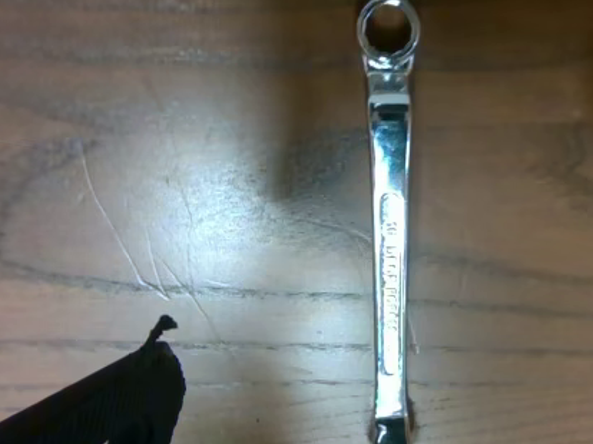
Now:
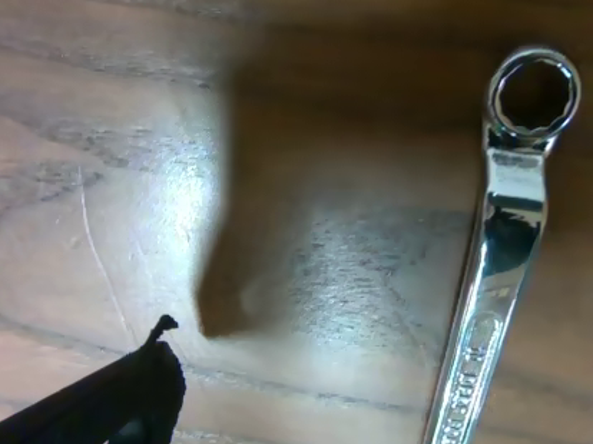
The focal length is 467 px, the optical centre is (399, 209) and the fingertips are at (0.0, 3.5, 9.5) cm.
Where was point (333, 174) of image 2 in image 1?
[264, 113]
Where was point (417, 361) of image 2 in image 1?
[357, 253]
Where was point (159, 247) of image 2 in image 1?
[146, 191]
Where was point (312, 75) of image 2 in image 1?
[236, 42]
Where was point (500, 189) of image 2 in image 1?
[377, 99]
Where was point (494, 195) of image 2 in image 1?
[377, 105]
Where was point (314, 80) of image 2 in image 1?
[238, 46]
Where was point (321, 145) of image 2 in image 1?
[252, 93]
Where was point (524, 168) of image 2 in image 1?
[395, 83]
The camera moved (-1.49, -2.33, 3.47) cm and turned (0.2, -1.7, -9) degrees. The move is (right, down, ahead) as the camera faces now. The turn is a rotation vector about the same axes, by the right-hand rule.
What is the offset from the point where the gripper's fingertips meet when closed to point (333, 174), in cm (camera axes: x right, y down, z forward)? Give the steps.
Match in image 1: (264, 113)
Lens distortion: small
Without the rotation = (264, 113) rotated by (-0.2, 1.7, 9) degrees = (295, 97)
Disparity in y = 97 - 174 = -77 px
Pixels from centre = 97 - 209 = -112 px
Depth = (focal length * move down - pixels from centre * move ahead) / disparity = (467 * (-2.33) - (-112) * 3.47) / (-77) = (-1088.11 - (-388.64)) / (-77) = -699.47 / (-77) = 9.1 cm
Right of the camera = (x - centre x) * depth / focal length = (333 - 399) * 9.1 / 467 = -1.3 cm
Down from the camera = (y - centre y) * depth / focal length = (174 - 209) * 9.1 / 467 = -0.7 cm
Offset = (right, down, depth) - fingertips = (-1.3, -0.7, 9.1) - (0.0, 3.5, 9.5) = (-1.3, -4.2, -0.4) cm
Between the fingers? no
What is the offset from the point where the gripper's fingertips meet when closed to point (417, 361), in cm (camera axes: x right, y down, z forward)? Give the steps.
Match in image 1: (357, 253)
Lens distortion: small
Without the rotation = (357, 253) rotated by (-0.2, 1.7, 9) degrees = (364, 249)
Disparity in y = 249 - 361 = -112 px
Pixels from centre = 249 - 209 = 40 px
Depth = (focal length * move down - pixels from centre * move ahead) / disparity = (467 * (-2.33) - 40 * 3.47) / (-112) = (-1088.11 - 138.8) / (-112) = -1226.91 / (-112) = 11.0 cm
Right of the camera = (x - centre x) * depth / focal length = (417 - 399) * 11.0 / 467 = 0.4 cm
Down from the camera = (y - centre y) * depth / focal length = (361 - 209) * 11.0 / 467 = 3.6 cm
Offset = (right, down, depth) - fingertips = (0.4, 3.6, 11.0) - (0.0, 3.5, 9.5) = (0.4, 0.1, 1.5) cm
Between the fingers? maybe
